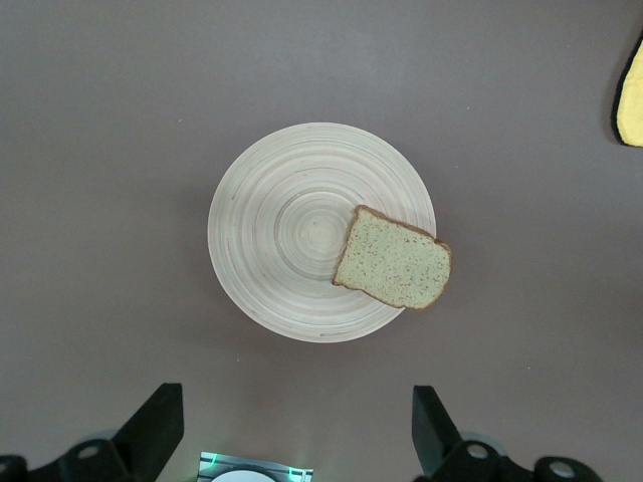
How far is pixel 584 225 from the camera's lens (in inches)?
21.26

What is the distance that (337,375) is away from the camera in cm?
62.0

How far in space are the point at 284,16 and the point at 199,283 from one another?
1.233 feet

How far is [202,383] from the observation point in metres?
0.623

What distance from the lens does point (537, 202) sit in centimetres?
53.3

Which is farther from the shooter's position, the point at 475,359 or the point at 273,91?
the point at 475,359

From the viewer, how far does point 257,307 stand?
0.554 meters

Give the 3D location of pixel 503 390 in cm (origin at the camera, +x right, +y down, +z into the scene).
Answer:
(29.0, 23.4, 62.6)

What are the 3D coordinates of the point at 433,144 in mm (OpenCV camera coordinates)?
(144, -134, 515)

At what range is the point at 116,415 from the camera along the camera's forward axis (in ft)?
2.098

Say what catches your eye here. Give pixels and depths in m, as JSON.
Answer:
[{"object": "plate", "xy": [291, 241], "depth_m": 0.547}]

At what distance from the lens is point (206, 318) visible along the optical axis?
0.590 metres

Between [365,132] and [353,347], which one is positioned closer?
[365,132]

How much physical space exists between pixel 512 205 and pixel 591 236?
124 millimetres

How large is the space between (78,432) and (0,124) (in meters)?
0.495

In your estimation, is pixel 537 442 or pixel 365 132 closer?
pixel 365 132

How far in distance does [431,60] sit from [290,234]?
28.7 centimetres

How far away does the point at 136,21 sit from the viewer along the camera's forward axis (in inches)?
18.44
